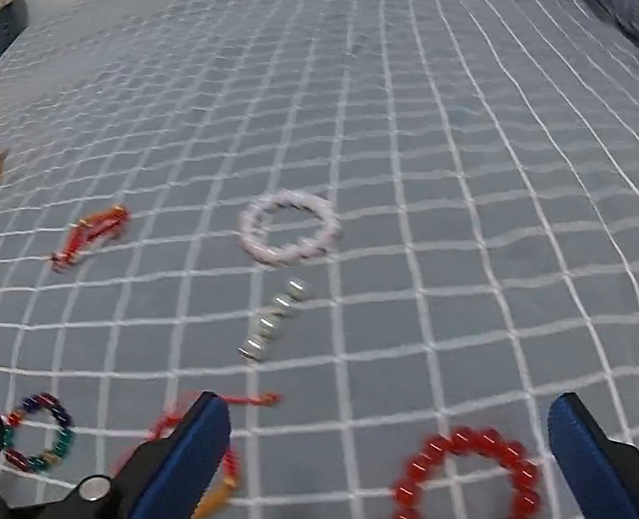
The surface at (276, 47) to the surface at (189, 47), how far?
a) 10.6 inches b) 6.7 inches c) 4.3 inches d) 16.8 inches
b
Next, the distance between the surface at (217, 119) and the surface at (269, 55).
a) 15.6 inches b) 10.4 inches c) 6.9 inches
c
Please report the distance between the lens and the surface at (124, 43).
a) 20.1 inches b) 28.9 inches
b
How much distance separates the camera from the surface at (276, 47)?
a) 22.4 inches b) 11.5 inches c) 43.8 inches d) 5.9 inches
a
